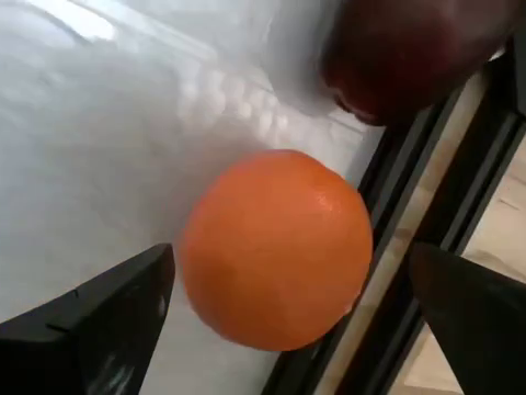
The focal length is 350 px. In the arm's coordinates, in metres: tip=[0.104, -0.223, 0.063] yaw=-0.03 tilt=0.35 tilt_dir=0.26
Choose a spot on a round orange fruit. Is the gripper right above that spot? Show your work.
Round orange fruit: pixel (277, 249)
Going straight down, the gripper lands at: (265, 238)
Gap right in the picture ≈ 0.005 m
Gap up in the picture ≈ -0.005 m
Picture right, in the arm's axes = (cos(yaw), sin(yaw)) = (cos(-0.03), sin(-0.03)) = (1.000, -0.030)
Picture up, in the arm's axes = (-sin(yaw), cos(yaw)) = (0.030, 1.000)
Move = gap right * picture right + gap up * picture up = 0.005 * (1.000, -0.030) + (-0.005) * (0.030, 1.000) = (0.005, -0.005) m
New position = tip + move = (0.104, -0.223) + (0.005, -0.005) = (0.109, -0.228) m
Distance to move = sqrt(0.005^2 + (-0.005)^2) = 0.007 m
Lined up (within 0.02 m)? 0.007 < 0.02, so yes
